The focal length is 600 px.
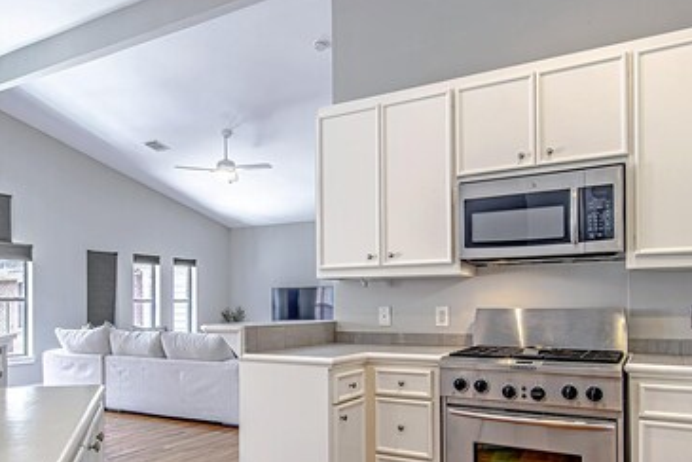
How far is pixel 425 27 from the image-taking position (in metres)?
3.64

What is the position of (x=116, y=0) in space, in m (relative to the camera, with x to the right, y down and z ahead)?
(-1.73, -1.71, 4.53)

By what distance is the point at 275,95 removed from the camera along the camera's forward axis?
20.5 feet

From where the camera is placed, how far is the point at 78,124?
7.24 m

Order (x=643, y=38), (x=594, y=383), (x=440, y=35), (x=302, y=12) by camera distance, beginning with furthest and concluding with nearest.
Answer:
(x=302, y=12) > (x=440, y=35) > (x=643, y=38) > (x=594, y=383)

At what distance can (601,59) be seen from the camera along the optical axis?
2895 millimetres

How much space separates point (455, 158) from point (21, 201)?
5.93 m

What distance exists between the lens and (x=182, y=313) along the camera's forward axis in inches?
388

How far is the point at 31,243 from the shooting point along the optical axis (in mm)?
7048

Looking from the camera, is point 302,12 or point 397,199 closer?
point 397,199

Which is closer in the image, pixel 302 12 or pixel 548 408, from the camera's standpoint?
pixel 548 408

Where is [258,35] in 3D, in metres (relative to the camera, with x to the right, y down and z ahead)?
(-0.76, -1.64, 5.24)

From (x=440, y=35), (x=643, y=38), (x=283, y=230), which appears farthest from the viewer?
(x=283, y=230)

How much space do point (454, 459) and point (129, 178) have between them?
288 inches

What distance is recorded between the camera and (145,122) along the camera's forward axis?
699cm

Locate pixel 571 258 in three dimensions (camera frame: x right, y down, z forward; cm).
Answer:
(104, 14, 299)

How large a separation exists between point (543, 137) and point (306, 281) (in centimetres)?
758

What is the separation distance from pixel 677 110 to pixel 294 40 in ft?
11.0

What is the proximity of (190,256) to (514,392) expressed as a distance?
8071mm

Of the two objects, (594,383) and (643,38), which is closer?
(594,383)

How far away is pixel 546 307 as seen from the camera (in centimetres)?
316

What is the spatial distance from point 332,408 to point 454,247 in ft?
3.35

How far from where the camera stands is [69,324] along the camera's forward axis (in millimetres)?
7441
